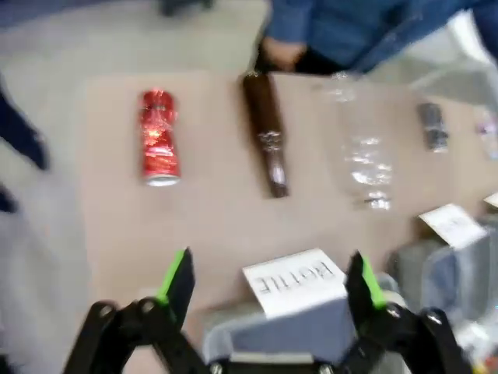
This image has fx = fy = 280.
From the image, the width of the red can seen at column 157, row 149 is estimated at 5 cm.
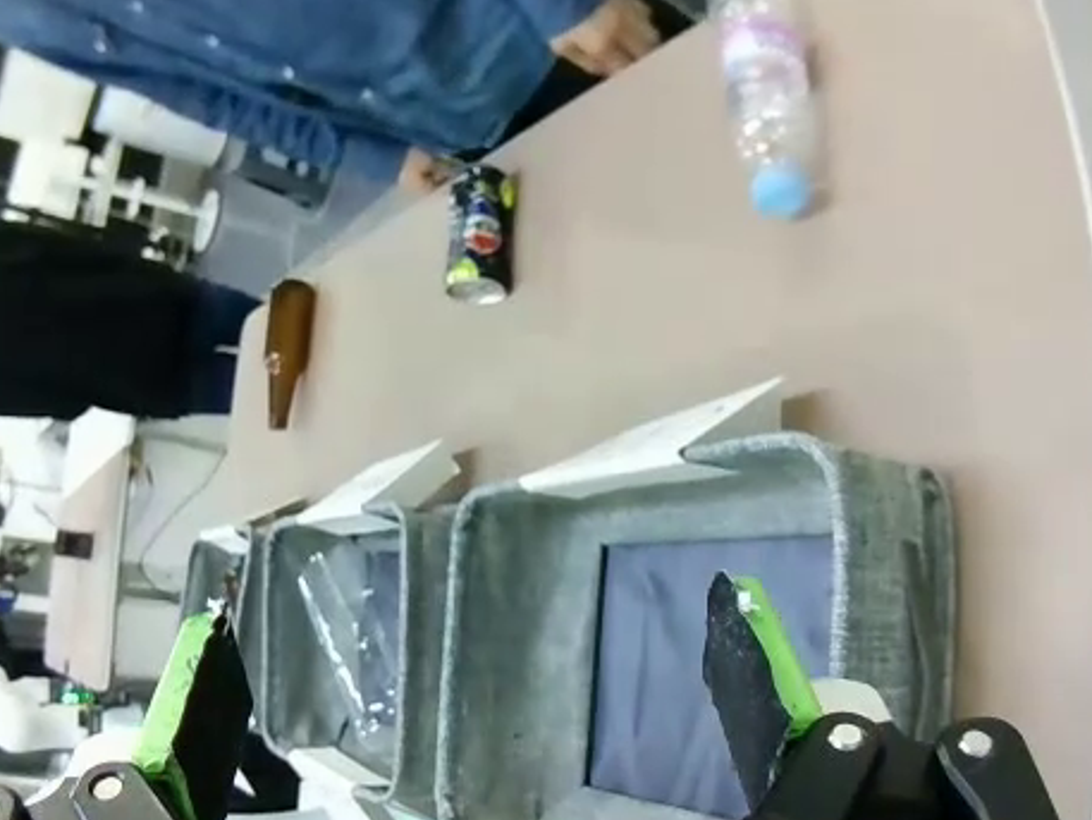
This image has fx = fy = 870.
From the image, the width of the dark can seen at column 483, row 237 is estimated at 6 cm.
